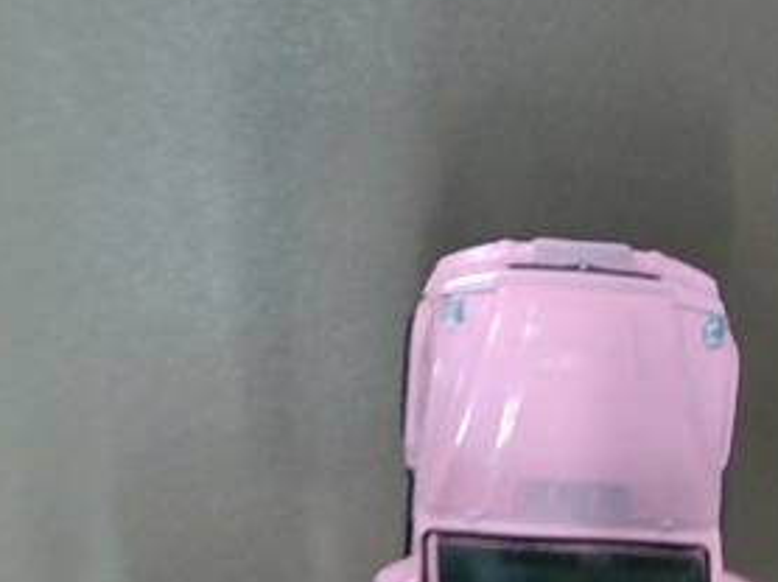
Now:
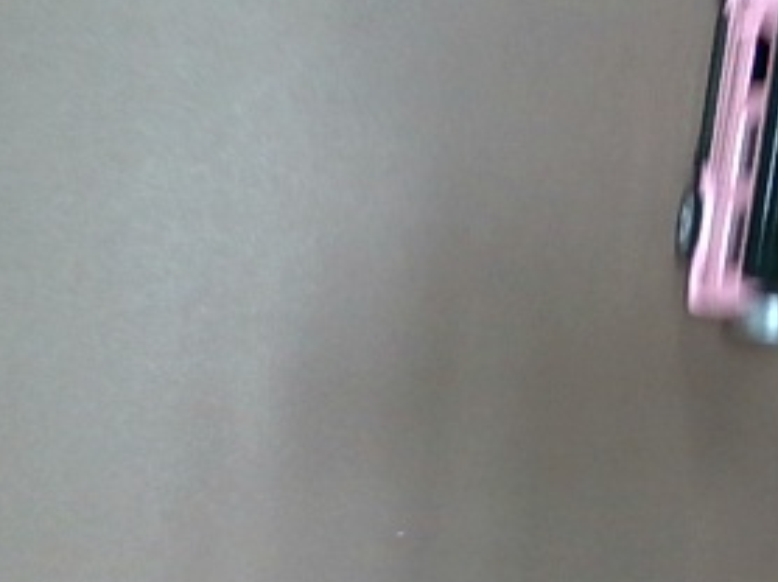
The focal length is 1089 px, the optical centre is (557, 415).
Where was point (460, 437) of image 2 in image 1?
out of view
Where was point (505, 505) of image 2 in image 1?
out of view
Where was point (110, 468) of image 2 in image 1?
out of view
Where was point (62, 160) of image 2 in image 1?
out of view
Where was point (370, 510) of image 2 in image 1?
out of view
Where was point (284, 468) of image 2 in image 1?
out of view
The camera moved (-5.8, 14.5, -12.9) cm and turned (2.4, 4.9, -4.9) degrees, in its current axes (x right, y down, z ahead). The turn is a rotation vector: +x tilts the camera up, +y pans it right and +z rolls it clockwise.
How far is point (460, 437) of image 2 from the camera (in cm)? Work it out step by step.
Same point in image 1: out of view, so can't triangulate
Estimated depth ≈ 33.0 cm
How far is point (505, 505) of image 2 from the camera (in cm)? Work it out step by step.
Same point in image 1: out of view, so can't triangulate
Estimated depth ≈ 33.5 cm
